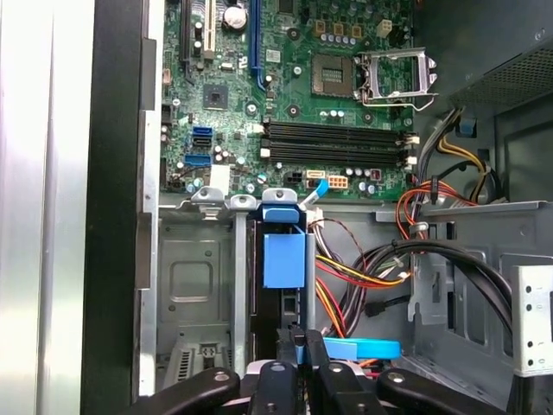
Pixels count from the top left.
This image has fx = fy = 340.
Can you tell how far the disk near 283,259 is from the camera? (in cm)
Close to 16.5 cm.
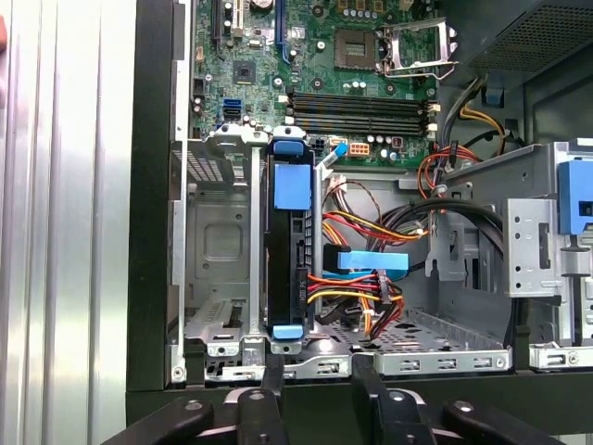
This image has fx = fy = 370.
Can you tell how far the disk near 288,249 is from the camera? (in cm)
Close to 21.3 cm.
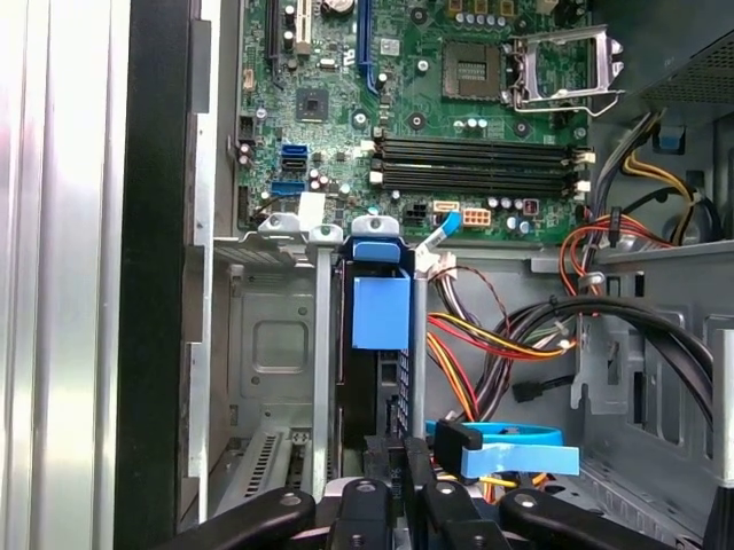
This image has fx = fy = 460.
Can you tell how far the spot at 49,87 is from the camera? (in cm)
Close to 30.5 cm.
